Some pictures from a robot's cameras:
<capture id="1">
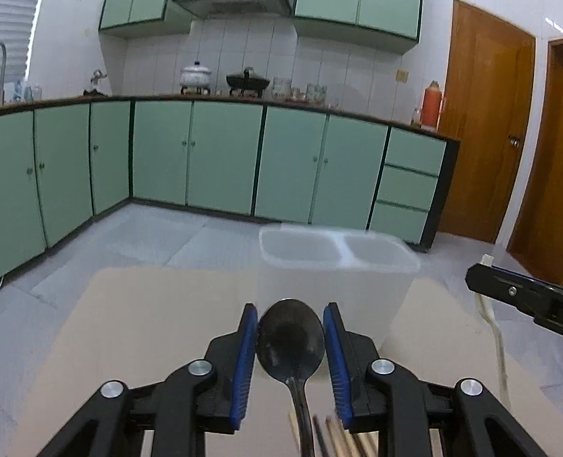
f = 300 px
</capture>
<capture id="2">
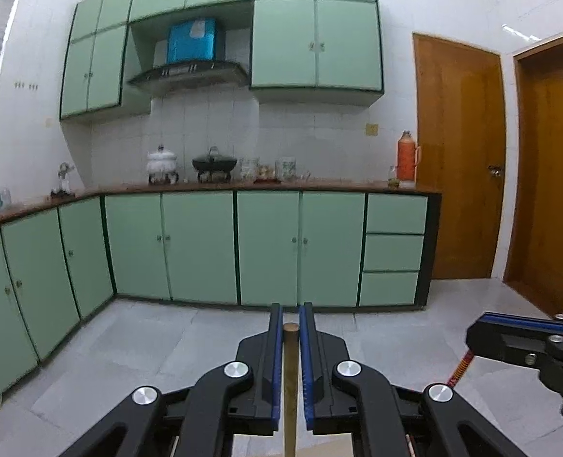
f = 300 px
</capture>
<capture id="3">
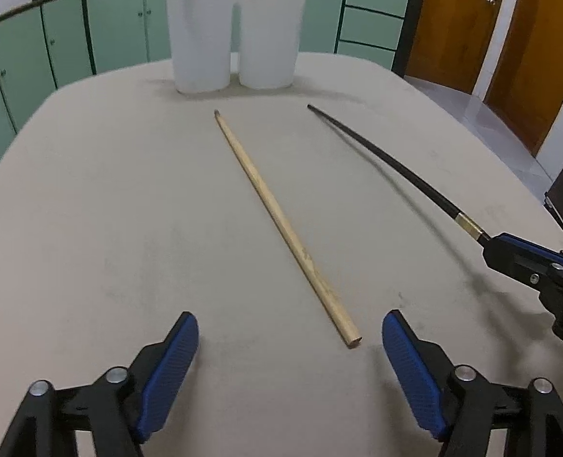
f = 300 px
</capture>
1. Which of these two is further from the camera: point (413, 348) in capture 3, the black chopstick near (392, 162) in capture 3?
The black chopstick near (392, 162) in capture 3.
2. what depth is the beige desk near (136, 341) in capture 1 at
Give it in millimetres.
Roughly 270 millimetres.
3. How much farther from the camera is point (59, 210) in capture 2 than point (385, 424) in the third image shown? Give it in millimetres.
1192 millimetres.
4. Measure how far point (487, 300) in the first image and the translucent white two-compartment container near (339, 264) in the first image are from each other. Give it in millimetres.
Roughly 122 millimetres.
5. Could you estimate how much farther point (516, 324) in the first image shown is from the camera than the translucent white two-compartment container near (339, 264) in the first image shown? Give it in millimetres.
Roughly 895 millimetres.
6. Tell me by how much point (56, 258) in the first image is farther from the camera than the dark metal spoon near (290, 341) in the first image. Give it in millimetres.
Roughly 1084 millimetres.
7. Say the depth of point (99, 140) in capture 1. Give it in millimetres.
Roughly 1492 millimetres.
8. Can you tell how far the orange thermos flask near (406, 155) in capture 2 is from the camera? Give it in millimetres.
Roughly 1686 millimetres.
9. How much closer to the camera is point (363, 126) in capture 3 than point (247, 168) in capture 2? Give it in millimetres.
1442 millimetres.
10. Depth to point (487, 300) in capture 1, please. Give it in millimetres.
Roughly 155 millimetres.
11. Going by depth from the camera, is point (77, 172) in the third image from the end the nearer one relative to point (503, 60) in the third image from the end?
Yes.
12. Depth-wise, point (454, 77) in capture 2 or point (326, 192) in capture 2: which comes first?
Point (326, 192) in capture 2.
